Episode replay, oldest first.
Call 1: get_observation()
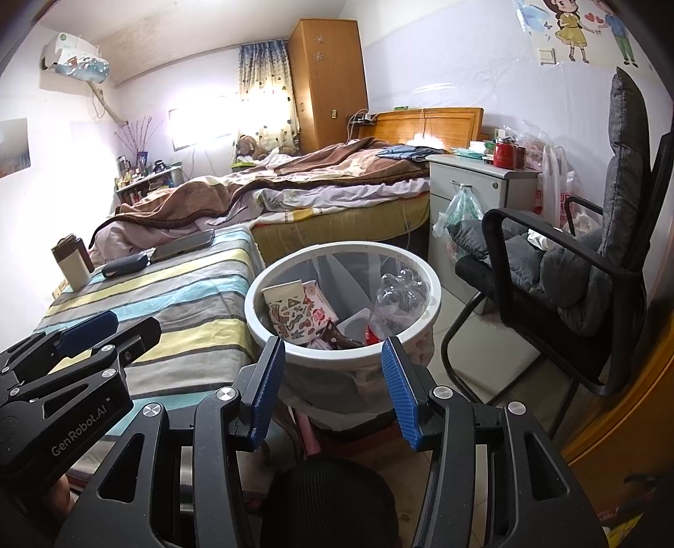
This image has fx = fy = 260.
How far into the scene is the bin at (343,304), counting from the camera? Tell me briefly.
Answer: It's roughly 440 mm from the lens.
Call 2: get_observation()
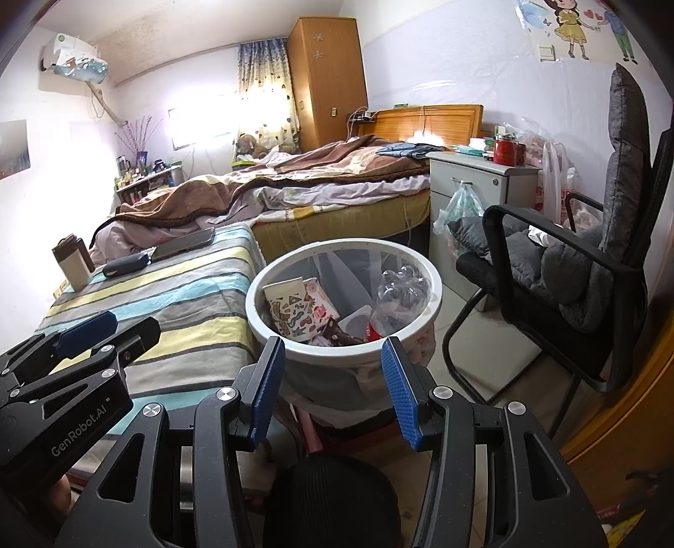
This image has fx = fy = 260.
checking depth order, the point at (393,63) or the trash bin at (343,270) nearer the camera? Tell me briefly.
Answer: That would be the trash bin at (343,270).
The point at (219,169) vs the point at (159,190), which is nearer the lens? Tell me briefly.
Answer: The nearer one is the point at (159,190).
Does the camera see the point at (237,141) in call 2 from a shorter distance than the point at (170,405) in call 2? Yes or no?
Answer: No.
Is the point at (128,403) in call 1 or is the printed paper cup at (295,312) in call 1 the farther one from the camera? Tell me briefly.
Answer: The printed paper cup at (295,312) in call 1.
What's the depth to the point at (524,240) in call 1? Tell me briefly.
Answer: I'd estimate 474 mm.
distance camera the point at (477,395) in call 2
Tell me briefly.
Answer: I'd estimate 614 mm.
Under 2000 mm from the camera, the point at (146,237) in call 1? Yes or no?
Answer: Yes.
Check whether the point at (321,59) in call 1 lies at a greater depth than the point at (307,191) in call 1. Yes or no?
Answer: Yes.
